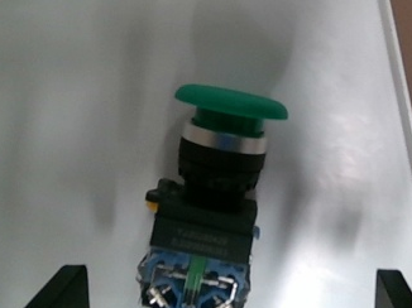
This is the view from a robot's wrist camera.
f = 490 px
hand-cam up/down offset from the gripper axis to the green-capped button at pixel <208, 202>:
up 24 millimeters
the green-capped button at pixel <208, 202> left-right offset from the jaws:
left 10 millimeters
the green-capped button at pixel <208, 202> forward offset from the fingertips along the gripper's axis:
8 millimeters
